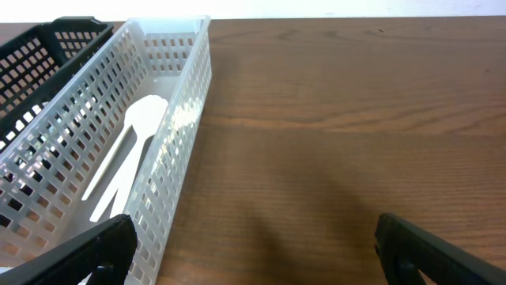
* **the white perforated basket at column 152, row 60 from gripper fingertips:** 37.0 centimeters
